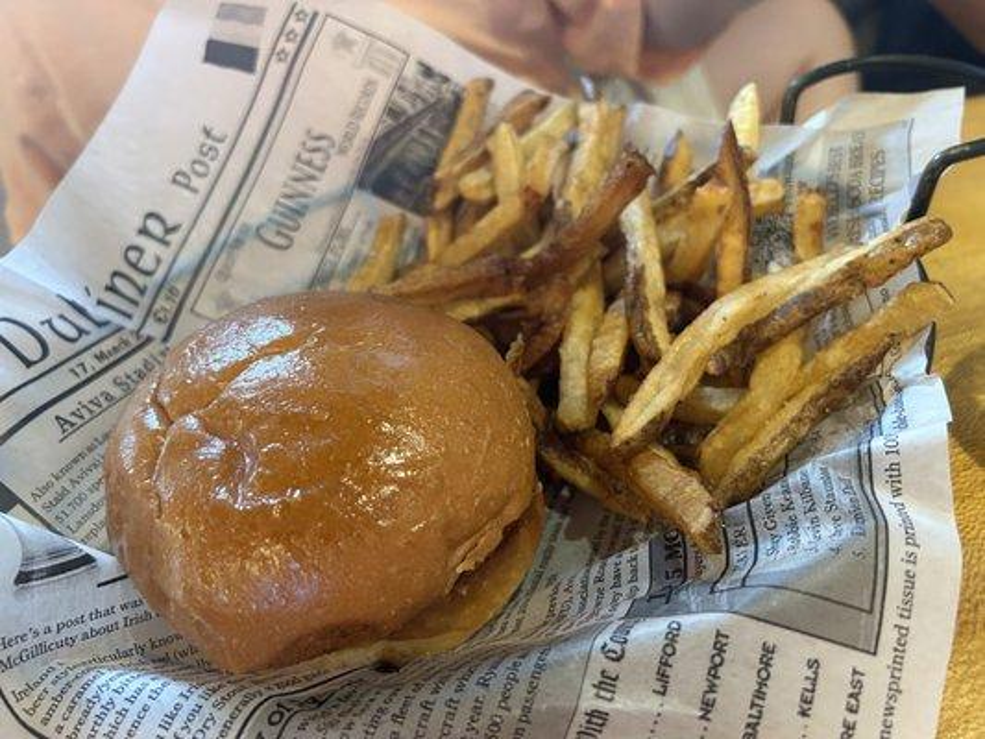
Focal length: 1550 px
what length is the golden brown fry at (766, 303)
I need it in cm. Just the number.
10.7
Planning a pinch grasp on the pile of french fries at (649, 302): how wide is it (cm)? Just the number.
13.9
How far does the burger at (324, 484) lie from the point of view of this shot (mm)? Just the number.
398
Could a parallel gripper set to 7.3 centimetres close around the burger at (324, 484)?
No
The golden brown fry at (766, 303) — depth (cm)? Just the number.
43.9
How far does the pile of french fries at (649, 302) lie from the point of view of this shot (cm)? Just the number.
45.4
